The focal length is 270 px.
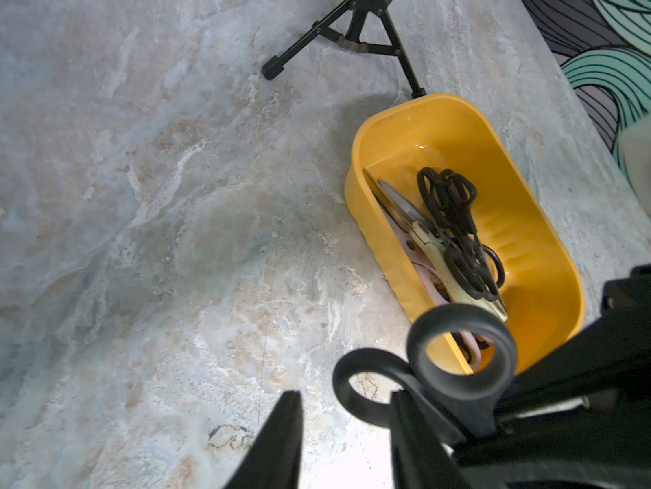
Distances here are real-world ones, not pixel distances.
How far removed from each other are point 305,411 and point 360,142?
212mm

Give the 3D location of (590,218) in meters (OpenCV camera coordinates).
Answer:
(0.387, -0.036, 0.370)

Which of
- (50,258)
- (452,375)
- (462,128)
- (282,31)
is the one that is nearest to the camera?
(452,375)

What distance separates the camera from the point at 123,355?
8.24 inches

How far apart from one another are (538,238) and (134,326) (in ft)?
1.199

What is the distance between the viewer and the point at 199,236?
24.1 centimetres

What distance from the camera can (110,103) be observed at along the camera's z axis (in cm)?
25.4

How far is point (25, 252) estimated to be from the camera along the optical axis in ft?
0.697

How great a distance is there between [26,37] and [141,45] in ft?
0.268

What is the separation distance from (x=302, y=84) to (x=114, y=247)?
231 mm

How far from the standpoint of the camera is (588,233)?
36.1 cm

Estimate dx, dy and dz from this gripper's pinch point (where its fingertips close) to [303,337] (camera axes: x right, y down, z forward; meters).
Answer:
(-0.026, 0.024, 0.145)

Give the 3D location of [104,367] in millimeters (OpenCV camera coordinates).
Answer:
(-155, 82, 205)

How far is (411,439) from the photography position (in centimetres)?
6.9

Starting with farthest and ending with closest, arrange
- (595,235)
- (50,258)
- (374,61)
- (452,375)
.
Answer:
(595,235), (374,61), (50,258), (452,375)

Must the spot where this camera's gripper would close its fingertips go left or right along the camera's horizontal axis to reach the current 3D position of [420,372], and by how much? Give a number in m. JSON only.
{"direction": "right", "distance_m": 0.025}

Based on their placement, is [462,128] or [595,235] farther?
[595,235]

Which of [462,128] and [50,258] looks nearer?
[50,258]

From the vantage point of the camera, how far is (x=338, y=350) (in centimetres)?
24.3

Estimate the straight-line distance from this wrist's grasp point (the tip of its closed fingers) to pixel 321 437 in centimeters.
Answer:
16.0

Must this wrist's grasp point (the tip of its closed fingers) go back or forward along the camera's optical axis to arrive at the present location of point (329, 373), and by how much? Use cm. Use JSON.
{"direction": "forward", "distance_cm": 14.2}

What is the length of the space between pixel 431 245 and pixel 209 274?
0.641ft

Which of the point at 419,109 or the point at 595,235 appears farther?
the point at 595,235

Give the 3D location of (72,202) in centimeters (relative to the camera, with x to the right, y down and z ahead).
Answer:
(-19.4, -3.0, 22.7)

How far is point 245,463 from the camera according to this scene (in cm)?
6.5

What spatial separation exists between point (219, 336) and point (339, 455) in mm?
133

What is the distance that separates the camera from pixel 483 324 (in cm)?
8.5
